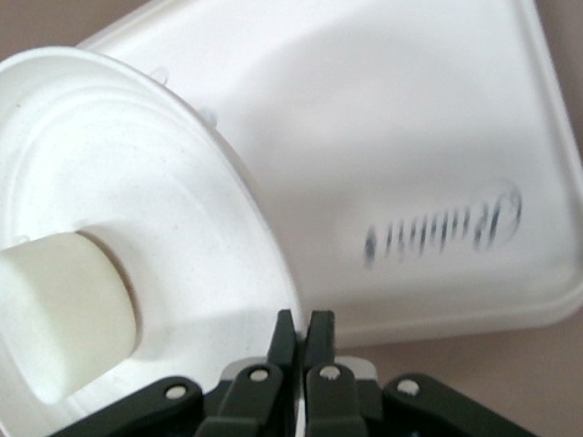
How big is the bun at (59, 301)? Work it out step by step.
Real size ≈ 6.5 cm
Opposite edges: (30, 243), (97, 377)
Apparent size = √((97 - 30)² + (377 - 243)²) = 150 px
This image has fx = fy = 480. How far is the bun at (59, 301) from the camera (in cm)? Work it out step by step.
Depth = focal length × real size / apparent size = 480 × 6.5 / 150 = 20.8 cm
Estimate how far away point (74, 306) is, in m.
0.197
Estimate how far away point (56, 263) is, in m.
0.201
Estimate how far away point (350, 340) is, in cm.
27.8
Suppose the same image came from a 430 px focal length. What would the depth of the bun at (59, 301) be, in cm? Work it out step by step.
Depth = focal length × real size / apparent size = 430 × 6.5 / 150 = 18.6 cm
